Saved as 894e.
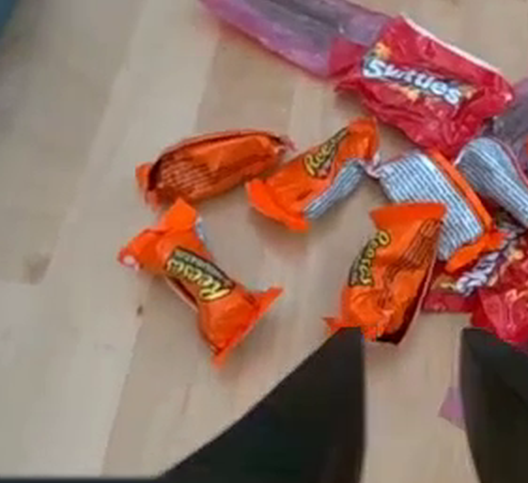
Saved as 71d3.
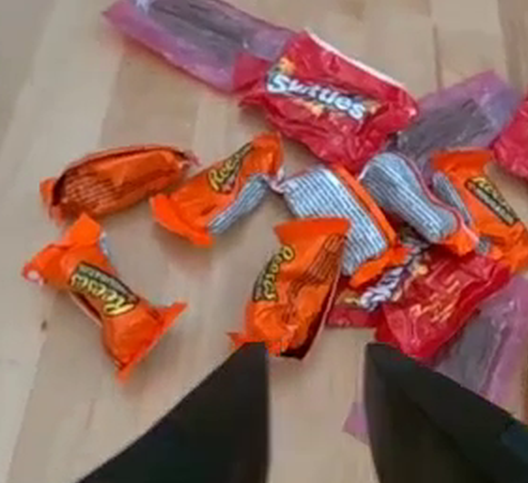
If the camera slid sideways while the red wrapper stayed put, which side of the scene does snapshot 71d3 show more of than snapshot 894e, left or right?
right

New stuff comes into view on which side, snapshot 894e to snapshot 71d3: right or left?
right

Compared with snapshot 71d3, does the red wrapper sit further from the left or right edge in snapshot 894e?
left

